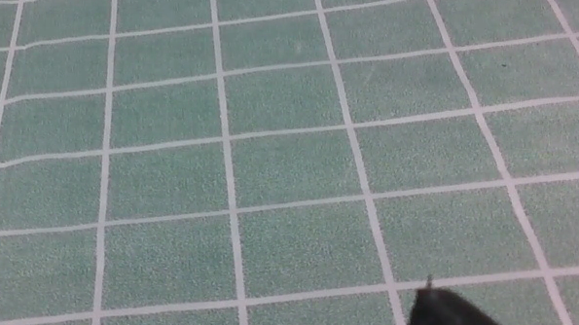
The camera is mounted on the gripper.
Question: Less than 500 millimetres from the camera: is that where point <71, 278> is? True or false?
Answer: True

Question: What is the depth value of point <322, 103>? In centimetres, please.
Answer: Depth: 36.4 centimetres.

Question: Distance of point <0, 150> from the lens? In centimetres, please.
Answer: 35.1 centimetres.

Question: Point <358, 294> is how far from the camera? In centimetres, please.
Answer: 29.8 centimetres.

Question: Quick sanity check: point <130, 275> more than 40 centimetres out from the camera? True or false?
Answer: False

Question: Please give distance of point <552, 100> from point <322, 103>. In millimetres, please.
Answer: Approximately 88 millimetres.

